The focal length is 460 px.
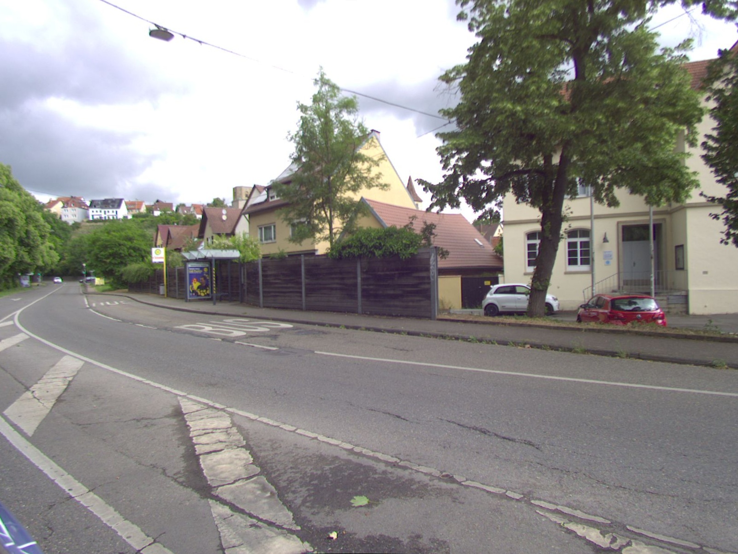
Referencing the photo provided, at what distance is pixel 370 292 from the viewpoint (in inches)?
592

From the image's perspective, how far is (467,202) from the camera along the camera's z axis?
593 inches

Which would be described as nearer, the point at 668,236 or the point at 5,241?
the point at 668,236

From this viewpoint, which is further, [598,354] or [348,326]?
[348,326]

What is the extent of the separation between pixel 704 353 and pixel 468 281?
1855 cm

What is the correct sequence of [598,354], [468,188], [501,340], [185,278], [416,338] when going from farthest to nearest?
[185,278] → [468,188] → [416,338] → [501,340] → [598,354]

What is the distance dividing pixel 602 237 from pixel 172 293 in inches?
1024

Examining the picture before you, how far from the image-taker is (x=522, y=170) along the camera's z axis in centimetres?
1490

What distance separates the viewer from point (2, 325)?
16220 millimetres

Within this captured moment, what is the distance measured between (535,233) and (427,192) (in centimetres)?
1483

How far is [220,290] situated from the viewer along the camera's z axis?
25.5 metres

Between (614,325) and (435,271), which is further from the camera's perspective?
(435,271)

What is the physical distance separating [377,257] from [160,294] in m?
26.5

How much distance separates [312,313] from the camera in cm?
1659

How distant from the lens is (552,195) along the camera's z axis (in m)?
14.2

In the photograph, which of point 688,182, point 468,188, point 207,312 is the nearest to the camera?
point 688,182

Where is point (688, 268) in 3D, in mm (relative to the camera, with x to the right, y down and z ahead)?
(13703, -344, 20182)

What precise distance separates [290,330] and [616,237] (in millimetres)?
17962

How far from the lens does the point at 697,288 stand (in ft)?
65.6

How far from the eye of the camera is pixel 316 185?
55.8 ft

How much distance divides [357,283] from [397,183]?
2590 cm

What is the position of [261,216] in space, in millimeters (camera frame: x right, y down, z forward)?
(-8882, -4853, 37646)

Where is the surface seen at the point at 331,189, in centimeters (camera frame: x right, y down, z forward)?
(-141, -317, 1714)
